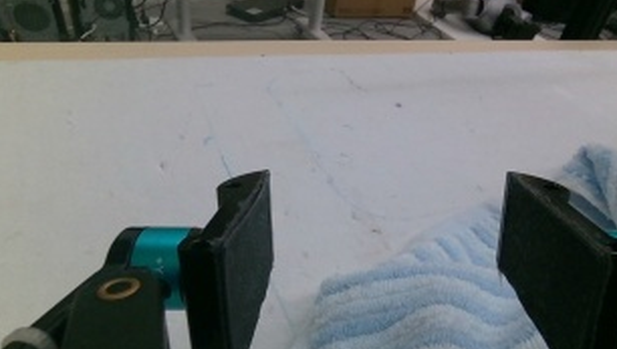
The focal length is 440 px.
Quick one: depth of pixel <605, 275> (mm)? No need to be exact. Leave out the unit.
63
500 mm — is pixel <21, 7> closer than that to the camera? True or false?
False
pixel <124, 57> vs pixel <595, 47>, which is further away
pixel <595, 47>
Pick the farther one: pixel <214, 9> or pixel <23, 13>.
pixel <214, 9>
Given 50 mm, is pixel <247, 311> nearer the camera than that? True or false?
False
